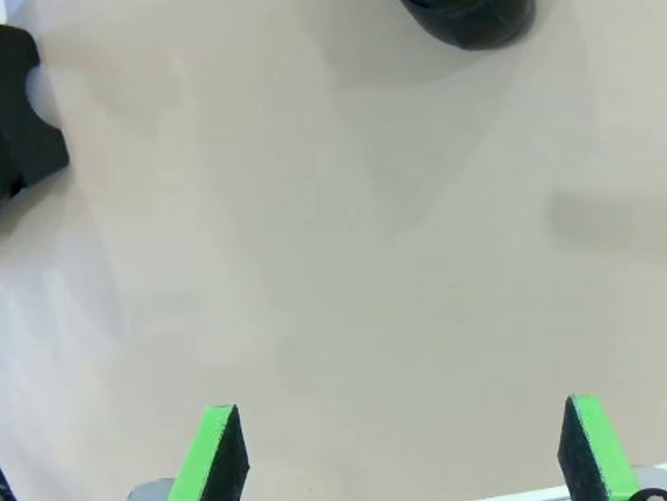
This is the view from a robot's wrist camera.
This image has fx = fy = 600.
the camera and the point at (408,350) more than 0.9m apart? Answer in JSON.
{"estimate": false}
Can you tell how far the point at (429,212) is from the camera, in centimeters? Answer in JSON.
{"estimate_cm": 39.6}
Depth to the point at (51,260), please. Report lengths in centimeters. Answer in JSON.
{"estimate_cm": 60.7}
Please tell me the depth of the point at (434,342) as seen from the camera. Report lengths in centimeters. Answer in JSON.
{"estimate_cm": 41.3}
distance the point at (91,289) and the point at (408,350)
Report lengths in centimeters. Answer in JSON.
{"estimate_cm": 34.2}
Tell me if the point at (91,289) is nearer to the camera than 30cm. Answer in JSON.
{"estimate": false}
